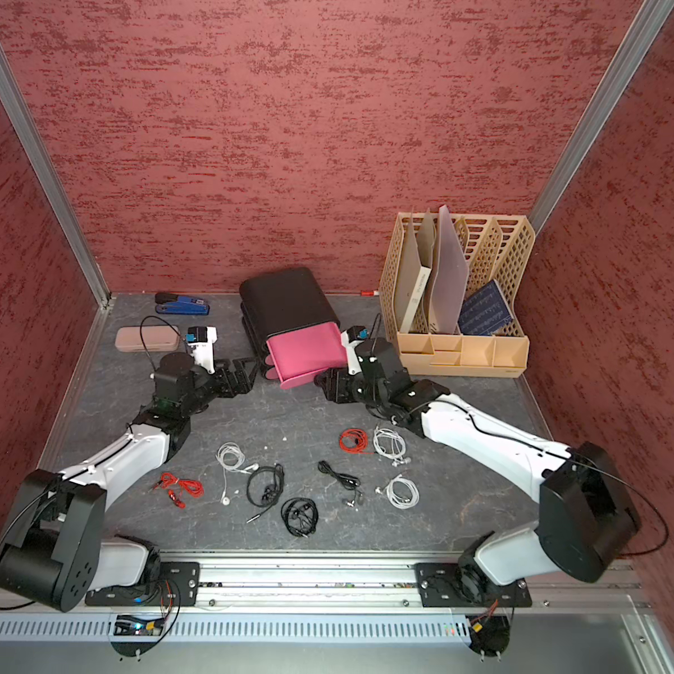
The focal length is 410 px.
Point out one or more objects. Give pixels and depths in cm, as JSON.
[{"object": "translucent grey folder", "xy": [447, 287], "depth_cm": 104.5}, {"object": "beige paper folder", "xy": [418, 259], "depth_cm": 88.0}, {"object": "dark blue notebook", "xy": [484, 310], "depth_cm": 103.9}, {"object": "blue black stapler", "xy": [173, 303], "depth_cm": 117.5}]
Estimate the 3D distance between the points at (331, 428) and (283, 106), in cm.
71.5
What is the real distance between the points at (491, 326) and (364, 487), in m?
0.509
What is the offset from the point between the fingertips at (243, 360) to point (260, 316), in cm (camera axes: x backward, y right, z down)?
-10.7, 3.1, -9.9
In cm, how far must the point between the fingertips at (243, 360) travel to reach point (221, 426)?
20.1
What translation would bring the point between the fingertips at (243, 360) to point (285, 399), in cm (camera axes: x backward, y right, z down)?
-14.7, 9.0, 10.5
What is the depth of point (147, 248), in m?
1.140
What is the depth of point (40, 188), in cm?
95.8
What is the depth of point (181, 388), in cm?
68.2
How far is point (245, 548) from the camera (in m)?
0.801
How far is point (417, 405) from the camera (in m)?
0.605
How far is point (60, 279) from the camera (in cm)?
104.1
